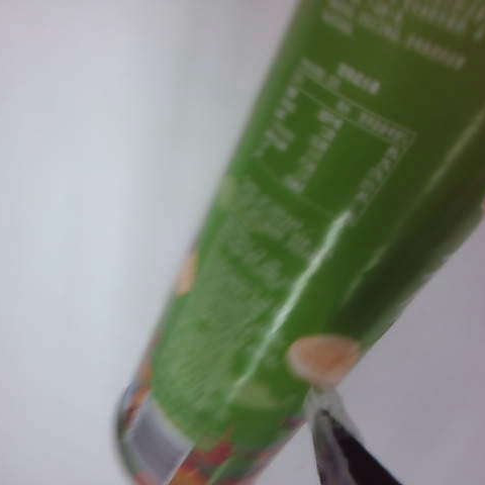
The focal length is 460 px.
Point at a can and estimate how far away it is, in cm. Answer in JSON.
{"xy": [359, 177], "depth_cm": 10.8}
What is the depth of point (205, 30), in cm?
17.1
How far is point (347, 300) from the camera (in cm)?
12.3
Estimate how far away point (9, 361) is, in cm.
32.5
